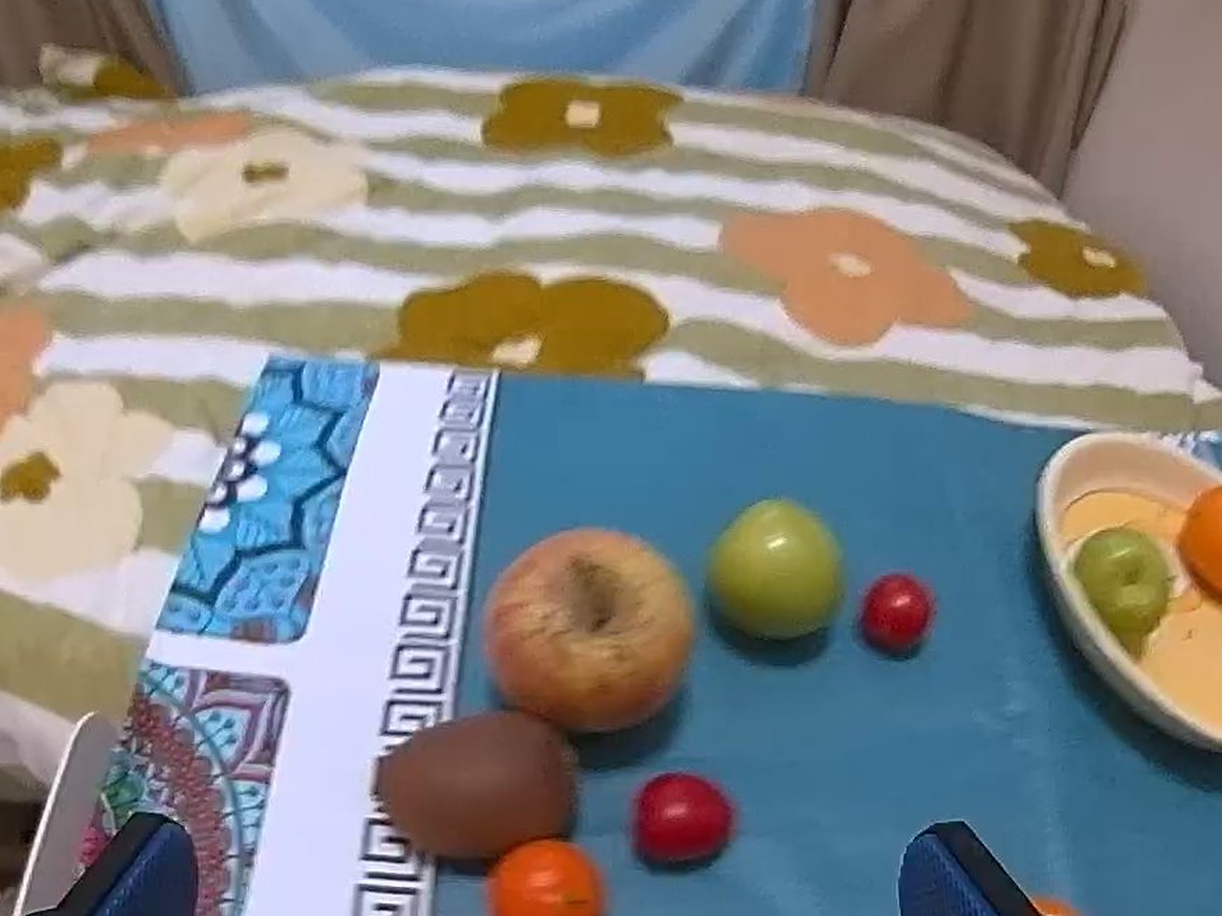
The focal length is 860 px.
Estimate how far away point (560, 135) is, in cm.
103.2
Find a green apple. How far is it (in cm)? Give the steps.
Location: (778, 567)
Edge pixels: (775, 499), (775, 638)
Size in pixels = 638 - 499 = 139 px
Real size ≈ 5.2 cm
Depth = focal length * real size / size in pixels = 860 * 5.2 / 139 = 32.2 cm
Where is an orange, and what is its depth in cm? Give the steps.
Location: (546, 887)
Edge pixels: (489, 898), (603, 898)
Size in pixels = 603 - 489 = 114 px
Real size ≈ 3.4 cm
Depth = focal length * real size / size in pixels = 860 * 3.4 / 114 = 25.6 cm
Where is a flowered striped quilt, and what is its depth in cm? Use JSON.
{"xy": [36, 297], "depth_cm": 80.8}
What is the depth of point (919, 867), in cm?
10.1
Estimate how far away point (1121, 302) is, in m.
0.850
